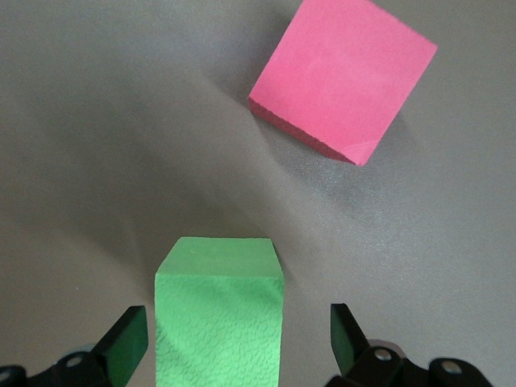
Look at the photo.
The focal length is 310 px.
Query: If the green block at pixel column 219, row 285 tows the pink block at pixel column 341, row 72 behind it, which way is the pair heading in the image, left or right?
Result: Left
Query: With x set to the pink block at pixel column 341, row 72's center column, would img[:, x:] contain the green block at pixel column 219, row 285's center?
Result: No
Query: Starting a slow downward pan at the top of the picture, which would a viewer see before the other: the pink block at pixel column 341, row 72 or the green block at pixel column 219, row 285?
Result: The pink block
